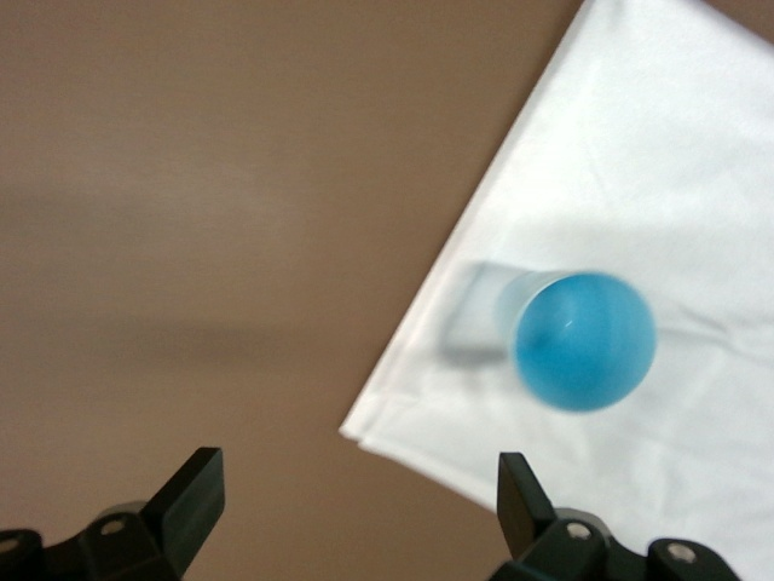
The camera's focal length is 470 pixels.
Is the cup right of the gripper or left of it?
Right.

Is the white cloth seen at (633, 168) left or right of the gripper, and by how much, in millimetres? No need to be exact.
Right: 174 millimeters.

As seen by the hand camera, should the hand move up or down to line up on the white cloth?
Up.

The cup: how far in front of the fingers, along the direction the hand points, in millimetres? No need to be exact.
139 millimeters.

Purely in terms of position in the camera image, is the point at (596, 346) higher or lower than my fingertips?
Higher.

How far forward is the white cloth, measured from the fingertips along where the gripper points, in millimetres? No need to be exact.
163 millimeters.

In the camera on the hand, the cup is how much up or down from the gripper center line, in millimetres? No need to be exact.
Up: 28 millimeters.

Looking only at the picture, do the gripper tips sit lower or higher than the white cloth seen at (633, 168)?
Lower.

